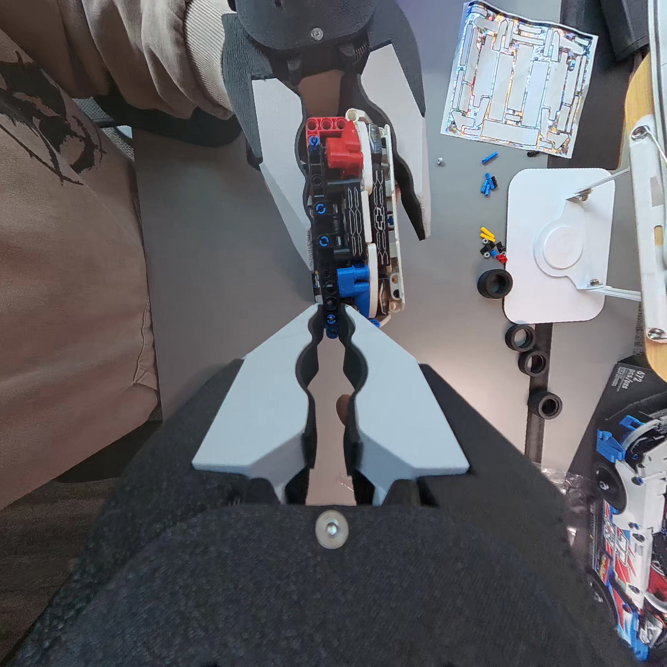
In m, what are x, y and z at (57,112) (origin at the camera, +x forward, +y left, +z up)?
(0.277, 0.273, 0.219)

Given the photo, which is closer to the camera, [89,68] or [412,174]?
[412,174]

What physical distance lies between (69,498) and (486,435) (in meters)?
1.719

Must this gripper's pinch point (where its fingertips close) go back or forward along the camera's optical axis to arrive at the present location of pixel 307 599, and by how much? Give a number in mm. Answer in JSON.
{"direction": "back", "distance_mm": 111}

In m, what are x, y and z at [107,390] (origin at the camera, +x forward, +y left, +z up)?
(0.326, 0.264, -0.067)

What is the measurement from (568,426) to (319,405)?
426 millimetres

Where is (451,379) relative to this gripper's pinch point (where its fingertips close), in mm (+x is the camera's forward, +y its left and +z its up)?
(294, -188, -88)

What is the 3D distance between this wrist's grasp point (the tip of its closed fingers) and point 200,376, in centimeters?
33.5

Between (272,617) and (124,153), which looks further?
(124,153)

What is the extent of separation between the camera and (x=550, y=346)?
17.82 inches

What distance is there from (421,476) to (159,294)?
430 mm

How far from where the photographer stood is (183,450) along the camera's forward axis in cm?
6.7

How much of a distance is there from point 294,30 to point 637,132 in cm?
31.9

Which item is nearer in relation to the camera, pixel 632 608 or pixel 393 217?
pixel 393 217

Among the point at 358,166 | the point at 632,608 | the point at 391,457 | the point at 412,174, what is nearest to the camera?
the point at 391,457

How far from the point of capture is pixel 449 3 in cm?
37.1

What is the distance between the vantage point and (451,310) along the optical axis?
0.431m

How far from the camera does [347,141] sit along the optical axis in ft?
0.442

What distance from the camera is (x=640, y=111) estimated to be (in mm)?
258

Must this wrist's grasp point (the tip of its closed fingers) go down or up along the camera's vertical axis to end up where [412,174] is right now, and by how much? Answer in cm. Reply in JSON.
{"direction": "up", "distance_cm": 7.5}

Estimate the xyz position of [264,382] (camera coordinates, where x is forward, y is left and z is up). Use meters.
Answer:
(0.086, 0.021, -0.015)

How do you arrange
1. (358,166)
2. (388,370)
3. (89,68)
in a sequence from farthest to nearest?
(89,68) → (358,166) → (388,370)

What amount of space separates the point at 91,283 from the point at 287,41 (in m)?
0.298

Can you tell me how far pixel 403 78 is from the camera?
0.503ft

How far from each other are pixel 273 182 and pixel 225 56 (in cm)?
6.6

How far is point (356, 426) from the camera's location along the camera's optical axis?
74 millimetres

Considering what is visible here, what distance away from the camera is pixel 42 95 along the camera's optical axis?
26.4 cm
